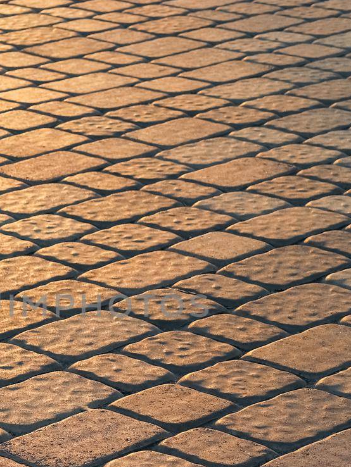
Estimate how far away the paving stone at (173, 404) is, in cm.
400.4
